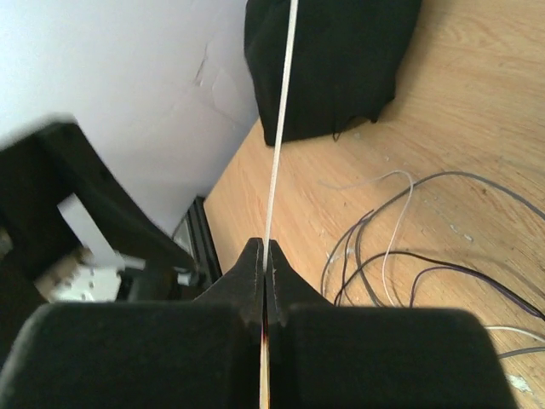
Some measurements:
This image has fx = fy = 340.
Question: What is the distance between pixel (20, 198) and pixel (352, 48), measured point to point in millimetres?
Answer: approximately 380mm

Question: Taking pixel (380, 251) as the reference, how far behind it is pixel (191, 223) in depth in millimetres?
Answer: approximately 401mm

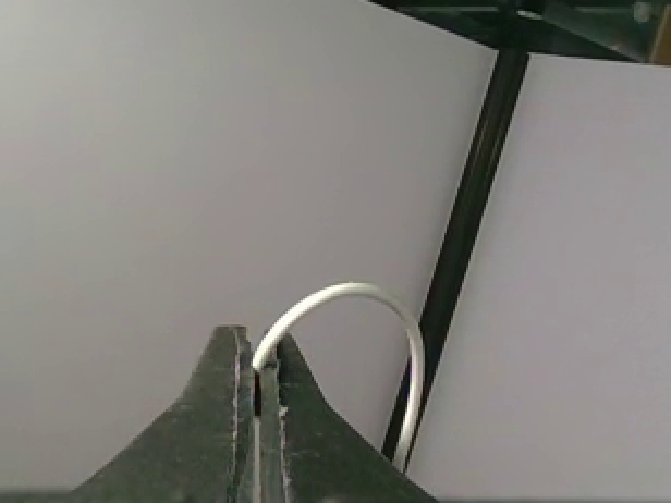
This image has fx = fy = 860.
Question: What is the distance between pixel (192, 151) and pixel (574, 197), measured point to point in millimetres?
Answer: approximately 430mm

